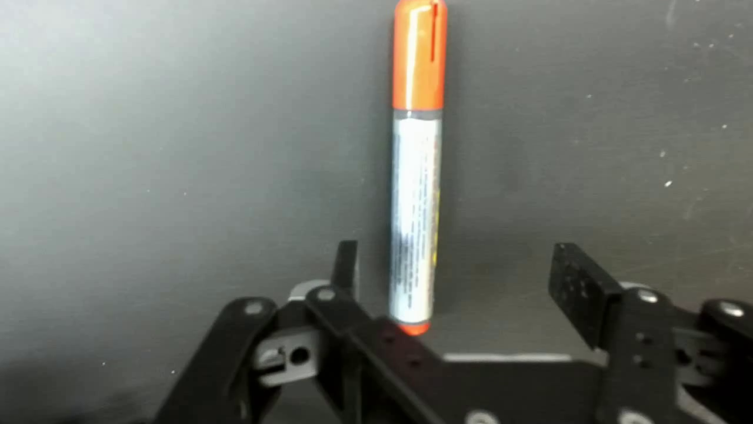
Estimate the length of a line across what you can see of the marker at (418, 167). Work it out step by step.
Physical span: about 1.8 cm
Edge pixels: (391, 166), (440, 168)
Apparent span = sqrt((440 - 391)^2 + (168 - 166)^2) = 49 px
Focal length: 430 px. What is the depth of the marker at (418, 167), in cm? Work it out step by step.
Distance = focal length * physical span / apparent span = 430 * 1.8 / 49 = 15.8 cm
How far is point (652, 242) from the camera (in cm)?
18.7
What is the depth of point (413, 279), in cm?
17.3
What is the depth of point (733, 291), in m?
0.195
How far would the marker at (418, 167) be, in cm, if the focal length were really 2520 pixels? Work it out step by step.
Distance = focal length * physical span / apparent span = 2520 * 1.8 / 49 = 92.6 cm
